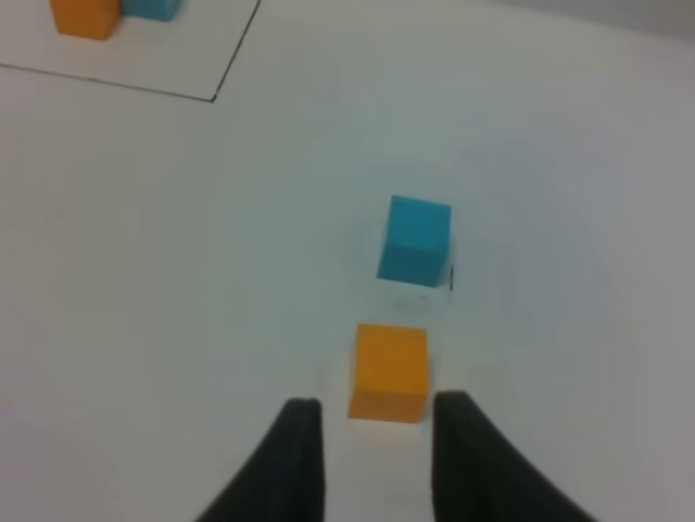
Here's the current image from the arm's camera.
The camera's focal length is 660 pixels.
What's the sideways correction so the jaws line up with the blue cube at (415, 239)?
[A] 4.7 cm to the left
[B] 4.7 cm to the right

B

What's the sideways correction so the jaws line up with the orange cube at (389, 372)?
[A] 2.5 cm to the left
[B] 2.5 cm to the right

B

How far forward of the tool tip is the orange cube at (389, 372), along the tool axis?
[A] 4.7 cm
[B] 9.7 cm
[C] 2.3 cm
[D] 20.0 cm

D

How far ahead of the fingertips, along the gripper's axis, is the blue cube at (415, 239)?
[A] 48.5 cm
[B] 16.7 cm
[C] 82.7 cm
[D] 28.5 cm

D

